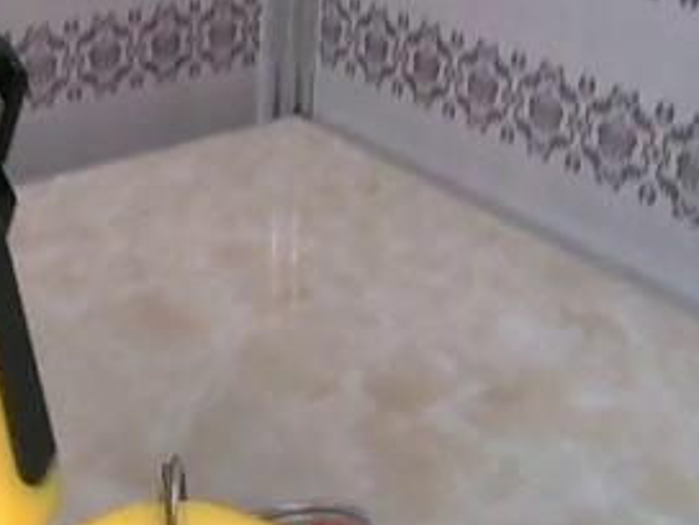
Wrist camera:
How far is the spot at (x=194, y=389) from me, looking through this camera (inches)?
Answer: 21.7
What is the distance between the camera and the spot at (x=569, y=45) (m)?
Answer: 0.724
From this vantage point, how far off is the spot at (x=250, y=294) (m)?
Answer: 0.641
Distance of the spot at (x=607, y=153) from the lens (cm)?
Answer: 72.6
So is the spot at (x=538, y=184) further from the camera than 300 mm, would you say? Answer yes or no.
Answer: yes
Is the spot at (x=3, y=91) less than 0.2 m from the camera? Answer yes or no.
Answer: yes
